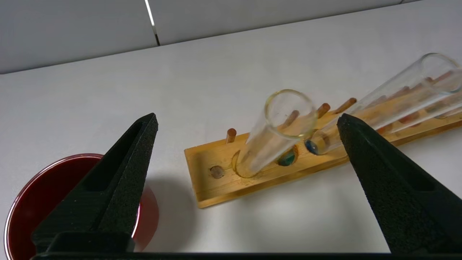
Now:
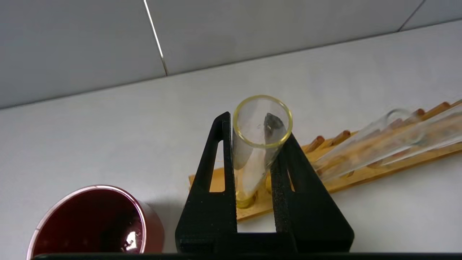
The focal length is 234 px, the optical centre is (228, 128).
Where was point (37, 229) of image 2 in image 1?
[15, 201]
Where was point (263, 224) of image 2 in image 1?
[266, 198]
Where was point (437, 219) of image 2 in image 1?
hidden
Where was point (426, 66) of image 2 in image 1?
[427, 39]
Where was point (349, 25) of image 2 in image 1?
out of view
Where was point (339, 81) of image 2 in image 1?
[339, 53]
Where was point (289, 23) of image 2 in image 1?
out of view
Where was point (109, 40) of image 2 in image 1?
[93, 0]
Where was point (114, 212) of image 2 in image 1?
hidden
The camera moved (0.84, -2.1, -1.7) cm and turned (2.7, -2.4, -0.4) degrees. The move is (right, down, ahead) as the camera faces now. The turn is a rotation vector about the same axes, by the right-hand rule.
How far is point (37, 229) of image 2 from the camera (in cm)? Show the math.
In image 1: (15, 201)
Lens distortion: small
Corrected for the turn = (15, 201) rotated by (-2.7, 2.4, 0.4) degrees = (29, 209)
Disparity in y = 209 - 229 = -20 px
Pixels from centre = 209 - 128 = 81 px
Depth = (focal length * move down - pixels from centre * move ahead) / disparity = (234 * (-2.1) - 81 * (-1.7)) / (-20) = (-491.4 - (-137.7)) / (-20) = -353.7 / (-20) = 17.7 cm
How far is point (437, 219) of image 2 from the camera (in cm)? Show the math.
In image 1: hidden, so can't triangulate
Depth ~ 27.2 cm
